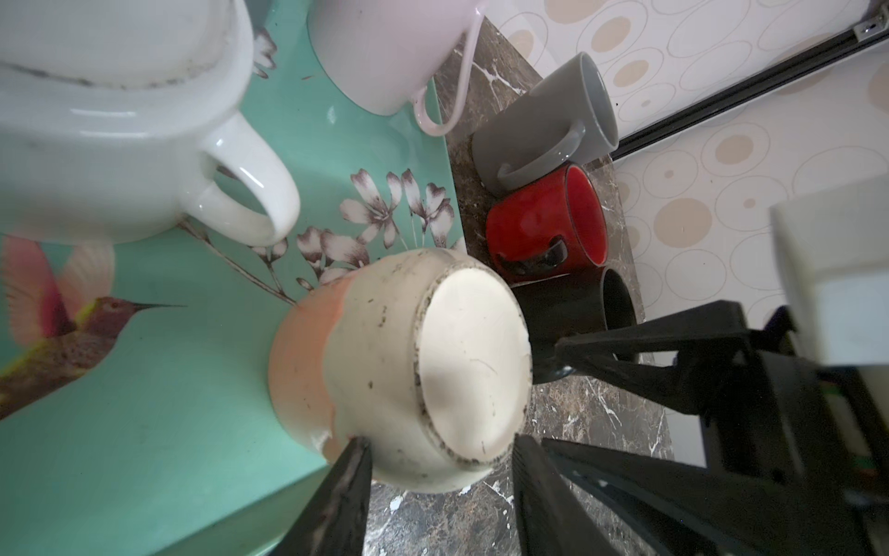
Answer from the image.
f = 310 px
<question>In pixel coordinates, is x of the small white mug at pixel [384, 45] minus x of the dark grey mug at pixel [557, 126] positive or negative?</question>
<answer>negative</answer>
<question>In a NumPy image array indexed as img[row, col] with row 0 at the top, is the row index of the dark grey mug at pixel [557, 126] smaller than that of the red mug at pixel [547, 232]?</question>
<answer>yes</answer>
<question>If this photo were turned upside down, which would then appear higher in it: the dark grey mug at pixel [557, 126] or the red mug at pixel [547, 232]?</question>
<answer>the red mug</answer>
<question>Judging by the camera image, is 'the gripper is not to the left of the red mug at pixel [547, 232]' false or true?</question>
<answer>false</answer>
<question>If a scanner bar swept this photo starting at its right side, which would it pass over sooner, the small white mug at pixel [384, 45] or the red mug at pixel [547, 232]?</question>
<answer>the red mug</answer>
